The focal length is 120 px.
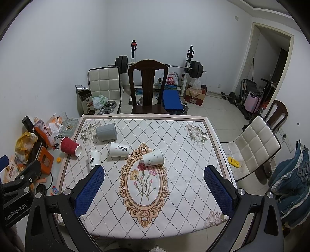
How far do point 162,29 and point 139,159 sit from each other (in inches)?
88.43

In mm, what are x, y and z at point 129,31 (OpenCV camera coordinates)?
(-447, -1812, 1558)

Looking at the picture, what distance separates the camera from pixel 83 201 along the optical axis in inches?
2.60

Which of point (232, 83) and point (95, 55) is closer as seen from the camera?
point (95, 55)

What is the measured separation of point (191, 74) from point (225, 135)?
1.27m

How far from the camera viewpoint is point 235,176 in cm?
83.7

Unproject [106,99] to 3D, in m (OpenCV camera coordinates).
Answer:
(-0.586, -0.397, 1.361)

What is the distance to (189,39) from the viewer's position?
1736 mm

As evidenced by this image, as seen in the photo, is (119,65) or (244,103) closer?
(119,65)

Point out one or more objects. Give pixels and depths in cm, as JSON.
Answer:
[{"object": "tabletop", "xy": [180, 209], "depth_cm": 42.7}]

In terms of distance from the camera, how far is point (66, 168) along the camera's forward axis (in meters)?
0.49

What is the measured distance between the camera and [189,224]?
376 mm

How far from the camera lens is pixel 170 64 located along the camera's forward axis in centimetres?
213.5

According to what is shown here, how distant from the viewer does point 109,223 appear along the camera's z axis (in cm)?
35.9

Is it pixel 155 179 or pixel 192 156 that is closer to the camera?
pixel 155 179

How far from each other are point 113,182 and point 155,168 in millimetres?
209

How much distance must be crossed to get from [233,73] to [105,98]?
291.1cm

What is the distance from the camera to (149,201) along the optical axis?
1.466 feet
